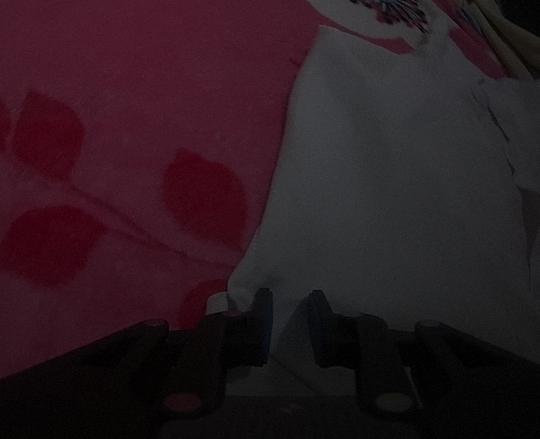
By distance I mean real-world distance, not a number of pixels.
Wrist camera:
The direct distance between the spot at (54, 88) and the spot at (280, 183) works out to 143 mm.
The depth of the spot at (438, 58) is 281 mm.
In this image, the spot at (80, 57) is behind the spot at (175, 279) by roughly 32 mm.
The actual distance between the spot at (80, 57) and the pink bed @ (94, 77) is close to 22 mm.
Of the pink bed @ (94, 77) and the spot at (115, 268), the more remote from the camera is the pink bed @ (94, 77).
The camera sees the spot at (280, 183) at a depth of 180 mm.
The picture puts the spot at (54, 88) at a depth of 170 mm.
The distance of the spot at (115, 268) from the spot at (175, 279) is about 27 mm.
